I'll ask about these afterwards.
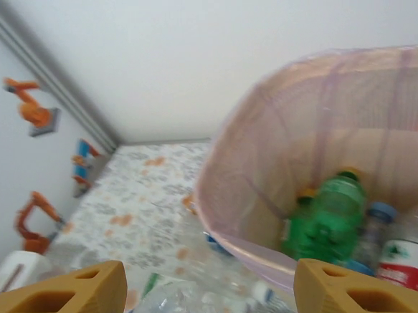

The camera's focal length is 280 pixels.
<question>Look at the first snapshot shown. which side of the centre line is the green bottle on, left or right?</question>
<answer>right</answer>
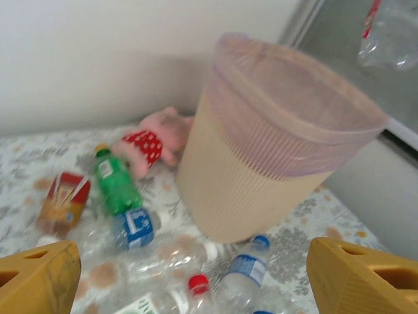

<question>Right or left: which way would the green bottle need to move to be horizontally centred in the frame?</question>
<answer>right</answer>
